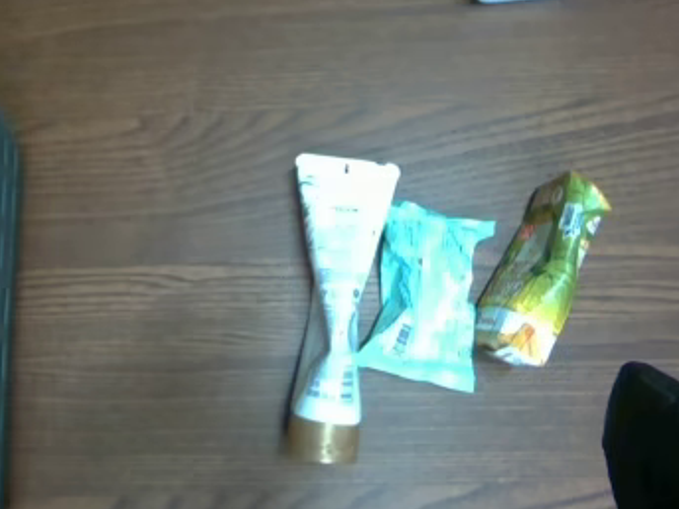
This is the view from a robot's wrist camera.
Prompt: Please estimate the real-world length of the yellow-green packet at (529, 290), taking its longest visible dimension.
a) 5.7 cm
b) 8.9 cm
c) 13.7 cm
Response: c

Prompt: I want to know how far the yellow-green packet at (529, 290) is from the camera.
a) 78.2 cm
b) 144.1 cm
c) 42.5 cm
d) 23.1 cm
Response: c

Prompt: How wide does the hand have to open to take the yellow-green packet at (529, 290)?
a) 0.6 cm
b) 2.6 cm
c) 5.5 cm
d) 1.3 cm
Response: c

